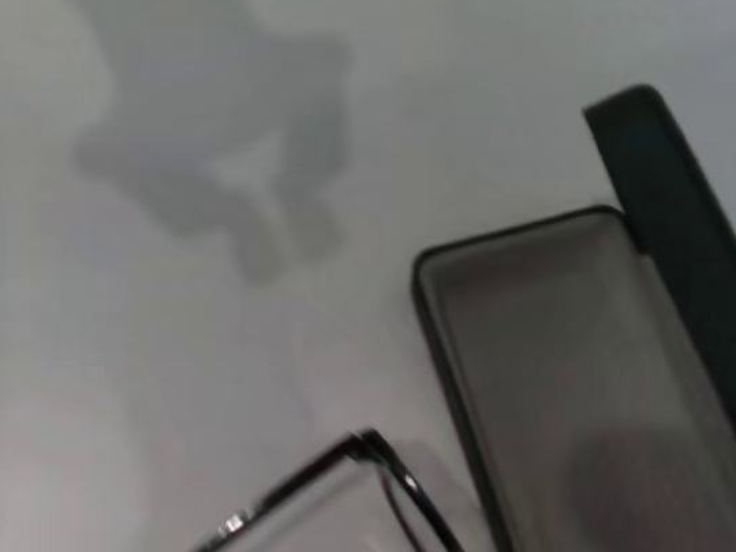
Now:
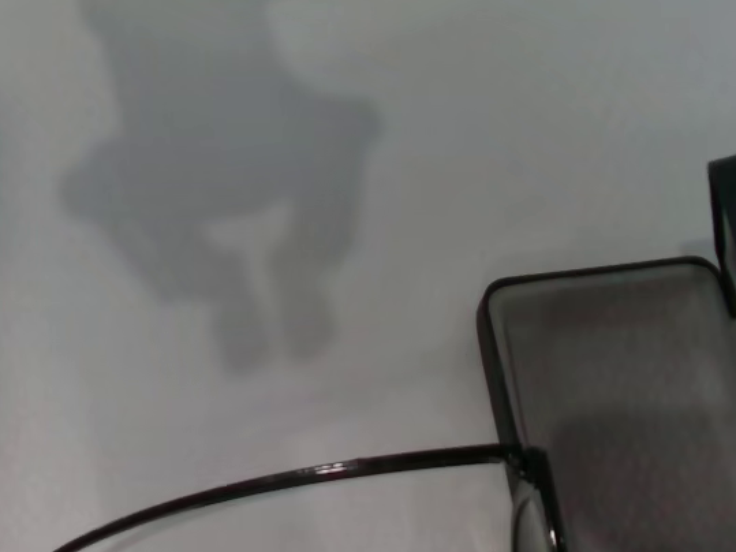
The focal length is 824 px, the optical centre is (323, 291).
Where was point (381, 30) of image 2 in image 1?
[316, 30]
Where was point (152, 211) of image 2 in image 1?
[118, 208]
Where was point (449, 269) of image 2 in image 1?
[394, 236]
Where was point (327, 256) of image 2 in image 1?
[281, 234]
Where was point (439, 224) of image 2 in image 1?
[381, 197]
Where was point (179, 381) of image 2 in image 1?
[154, 358]
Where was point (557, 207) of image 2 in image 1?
[488, 171]
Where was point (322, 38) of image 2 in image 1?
[263, 42]
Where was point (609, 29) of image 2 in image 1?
[523, 9]
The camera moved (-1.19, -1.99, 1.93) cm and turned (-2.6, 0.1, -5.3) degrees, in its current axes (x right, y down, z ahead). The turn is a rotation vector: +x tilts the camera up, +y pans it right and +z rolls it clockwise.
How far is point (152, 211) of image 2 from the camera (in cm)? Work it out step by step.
Same point in image 1: (118, 208)
Lens distortion: small
With the camera's turn undone = (118, 208) rotated by (2.6, -0.1, 5.3) degrees = (126, 151)
Disparity in y = 151 - 211 = -60 px
Pixels from centre = 151 - 291 = -140 px
Depth = (focal length × move down - pixels from centre × move ahead) / disparity = (824 × (-1.99) - (-140) × 1.93) / (-60) = (-1639.76 - (-270.2)) / (-60) = -1369.56 / (-60) = 22.8 cm
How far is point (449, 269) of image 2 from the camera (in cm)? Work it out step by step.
Same point in image 1: (394, 236)
Lens distortion: small
With the camera's turn undone = (394, 236) rotated by (2.6, -0.1, 5.3) degrees = (399, 205)
Disparity in y = 205 - 269 = -64 px
Pixels from centre = 205 - 291 = -86 px
Depth = (focal length × move down - pixels from centre × move ahead) / disparity = (824 × (-1.99) - (-86) × 1.93) / (-64) = (-1639.76 - (-165.98)) / (-64) = -1473.78 / (-64) = 23.0 cm
